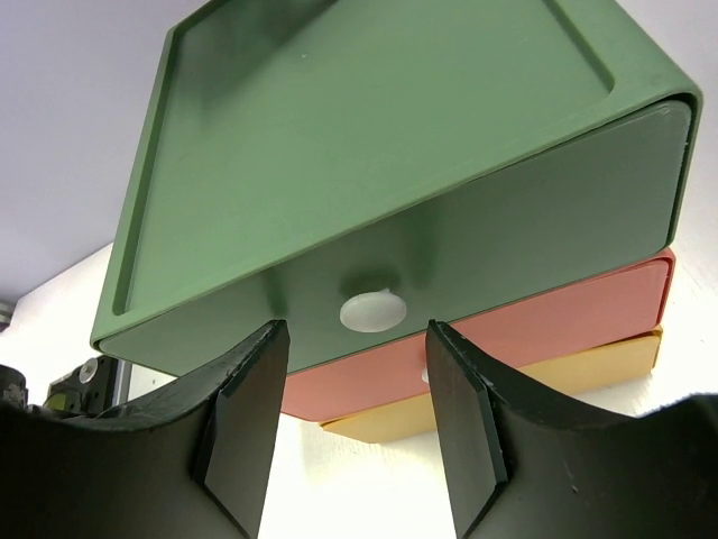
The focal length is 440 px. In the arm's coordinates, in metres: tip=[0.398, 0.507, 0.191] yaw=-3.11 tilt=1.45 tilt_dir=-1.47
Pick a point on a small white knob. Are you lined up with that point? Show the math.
Small white knob: at (375, 311)
Where the gripper would land, going straight down: (355, 329)
Gap right in the image ≈ 0.010 m
Gap up in the image ≈ 0.002 m
Image right, in the arm's axes = (cos(yaw), sin(yaw)) = (cos(-3.11), sin(-3.11)) = (-1.000, -0.032)
Image up, in the arm's axes = (-sin(yaw), cos(yaw)) = (0.032, -1.000)
Move = gap right × image right + gap up × image up = 0.010 × (-1.000, -0.032) + 0.002 × (0.032, -1.000) = (-0.010, -0.002) m
Goal = tip + move = (0.398, 0.507) + (-0.010, -0.002) = (0.388, 0.505) m
Length of the move = √((-0.010)² + (-0.002)²) = 0.010 m
Lined up (within 0.02 m)? 0.010 < 0.02, so yes
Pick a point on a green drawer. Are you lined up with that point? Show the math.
Green drawer: at (469, 157)
Where the gripper would land, going straight down: (355, 329)
Gap right in the image ≈ 0.051 m
Gap up in the image ≈ 0.022 m
Image right, in the arm's axes = (cos(yaw), sin(yaw)) = (cos(-3.11), sin(-3.11)) = (-1.000, -0.032)
Image up, in the arm's axes = (-sin(yaw), cos(yaw)) = (0.032, -1.000)
Move = gap right × image right + gap up × image up = 0.051 × (-1.000, -0.032) + 0.022 × (0.032, -1.000) = (-0.050, -0.024) m
Goal = tip + move = (0.398, 0.507) + (-0.050, -0.024) = (0.348, 0.483) m
Length of the move = √((-0.050)² + (-0.024)²) = 0.055 m
Lined up (within 0.02 m)? 0.055 ≥ 0.02, so no
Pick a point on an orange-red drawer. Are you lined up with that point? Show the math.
Orange-red drawer: at (617, 305)
Where the gripper would land, going straight down: (355, 329)
Gap right in the image ≈ 0.085 m
Gap up in the image ≈ 0.019 m
Image right, in the arm's axes = (cos(yaw), sin(yaw)) = (cos(-3.11), sin(-3.11)) = (-1.000, -0.032)
Image up, in the arm's axes = (-sin(yaw), cos(yaw)) = (0.032, -1.000)
Move = gap right × image right + gap up × image up = 0.085 × (-1.000, -0.032) + 0.019 × (0.032, -1.000) = (-0.084, -0.022) m
Goal = tip + move = (0.398, 0.507) + (-0.084, -0.022) = (0.314, 0.485) m
Length of the move = √((-0.084)² + (-0.022)²) = 0.087 m
Lined up (within 0.02 m)? 0.087 ≥ 0.02, so no
